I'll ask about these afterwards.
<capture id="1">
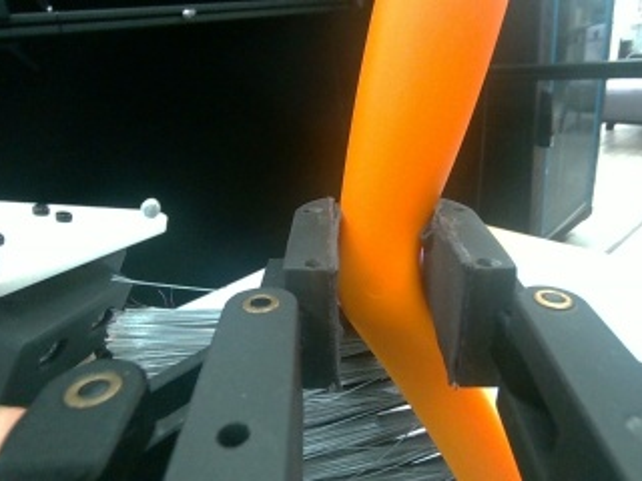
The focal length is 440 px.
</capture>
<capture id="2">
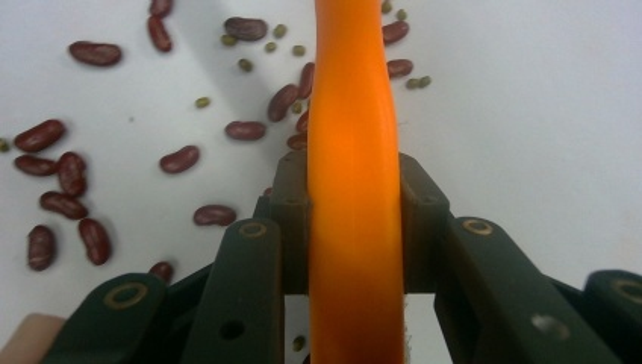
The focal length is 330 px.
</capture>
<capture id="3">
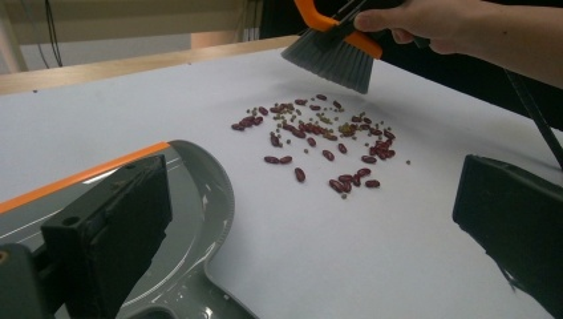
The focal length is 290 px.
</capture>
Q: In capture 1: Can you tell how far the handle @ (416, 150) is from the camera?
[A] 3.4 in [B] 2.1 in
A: A
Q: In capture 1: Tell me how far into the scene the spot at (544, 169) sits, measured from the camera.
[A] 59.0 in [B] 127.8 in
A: A
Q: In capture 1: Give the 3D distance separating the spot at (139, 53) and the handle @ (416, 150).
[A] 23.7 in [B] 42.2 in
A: B
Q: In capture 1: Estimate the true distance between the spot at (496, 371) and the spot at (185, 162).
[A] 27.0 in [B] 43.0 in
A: B
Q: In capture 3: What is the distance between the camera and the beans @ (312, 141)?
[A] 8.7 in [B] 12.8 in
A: B
